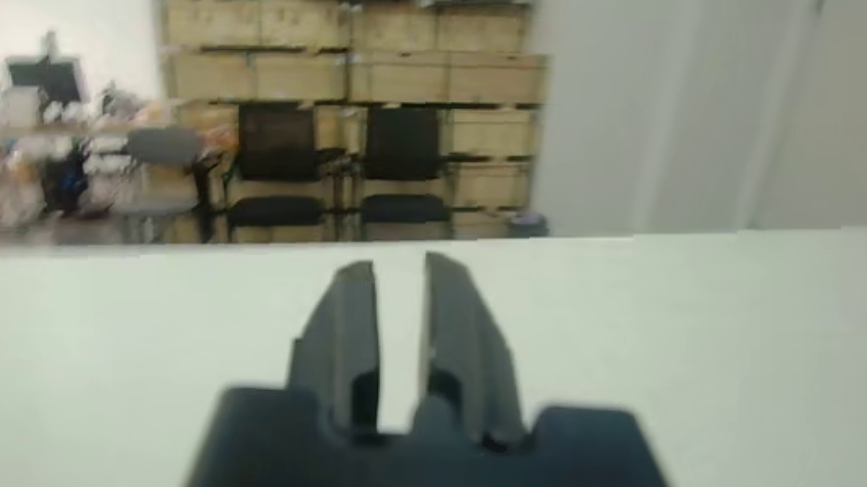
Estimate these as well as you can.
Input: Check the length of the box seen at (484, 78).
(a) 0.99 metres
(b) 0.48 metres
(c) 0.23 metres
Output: (b) 0.48 metres
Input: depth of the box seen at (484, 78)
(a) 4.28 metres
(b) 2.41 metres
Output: (b) 2.41 metres
